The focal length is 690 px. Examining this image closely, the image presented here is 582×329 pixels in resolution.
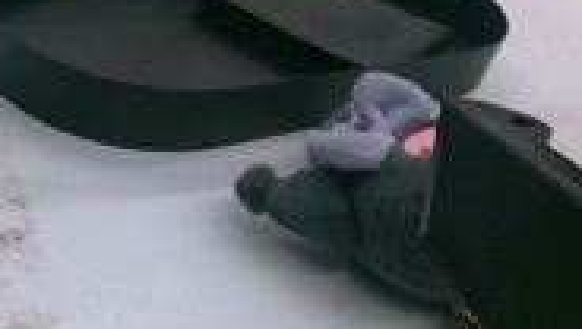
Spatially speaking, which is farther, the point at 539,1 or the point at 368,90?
the point at 539,1

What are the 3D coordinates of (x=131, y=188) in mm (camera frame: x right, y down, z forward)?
(-59, 9, 249)

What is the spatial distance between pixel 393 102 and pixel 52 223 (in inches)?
5.08

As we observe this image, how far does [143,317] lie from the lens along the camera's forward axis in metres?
0.206

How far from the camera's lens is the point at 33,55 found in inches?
9.75

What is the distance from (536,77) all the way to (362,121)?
0.208 metres

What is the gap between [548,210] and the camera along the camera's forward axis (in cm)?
8.7

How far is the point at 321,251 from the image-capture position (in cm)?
25.6

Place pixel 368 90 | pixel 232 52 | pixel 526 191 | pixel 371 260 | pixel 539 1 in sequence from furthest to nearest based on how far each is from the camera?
pixel 539 1 → pixel 232 52 → pixel 368 90 → pixel 371 260 → pixel 526 191

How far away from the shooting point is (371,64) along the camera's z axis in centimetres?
34.4

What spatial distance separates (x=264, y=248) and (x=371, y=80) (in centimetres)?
7.3

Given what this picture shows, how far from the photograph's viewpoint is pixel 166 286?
0.218m

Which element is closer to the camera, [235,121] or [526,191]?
[526,191]

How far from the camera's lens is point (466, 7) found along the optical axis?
434mm

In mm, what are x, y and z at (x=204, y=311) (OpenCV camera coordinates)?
(-28, 46, 216)

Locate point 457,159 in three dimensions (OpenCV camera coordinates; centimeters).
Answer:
(2.3, -0.1, 10.6)

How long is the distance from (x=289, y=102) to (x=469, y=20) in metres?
0.180

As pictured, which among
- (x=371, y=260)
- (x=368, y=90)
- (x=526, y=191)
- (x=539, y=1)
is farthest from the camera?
(x=539, y=1)

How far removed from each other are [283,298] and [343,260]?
33 millimetres

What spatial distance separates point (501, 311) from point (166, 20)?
0.295 meters

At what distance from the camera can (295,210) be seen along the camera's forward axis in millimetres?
240

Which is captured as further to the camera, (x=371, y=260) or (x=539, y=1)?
(x=539, y=1)

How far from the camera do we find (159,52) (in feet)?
1.086
